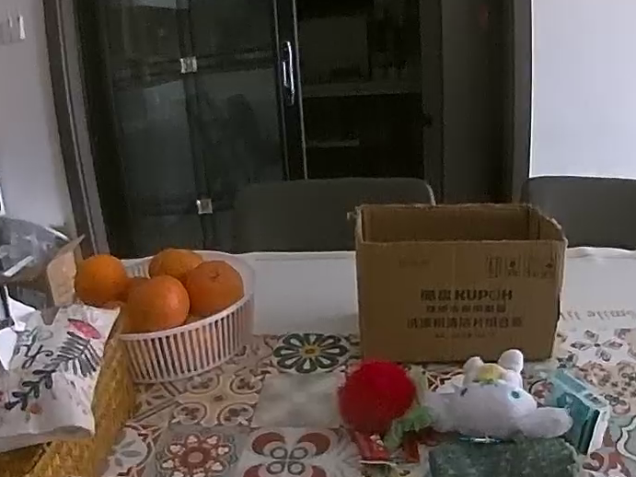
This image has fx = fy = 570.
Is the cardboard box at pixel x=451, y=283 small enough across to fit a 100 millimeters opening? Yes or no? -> No
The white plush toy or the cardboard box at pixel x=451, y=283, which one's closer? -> The white plush toy
